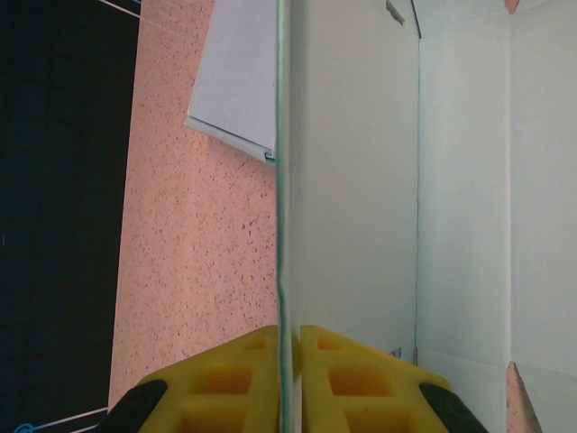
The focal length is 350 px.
Comparing pixel (219, 267) and pixel (59, 61), the more distant object is pixel (59, 61).
Pixel (199, 147) lies at roughly 318 mm from the camera.
The photo places pixel (444, 93) at a depth of 161 mm.
Along the camera's viewing axis, pixel (42, 168) is 386 mm out.
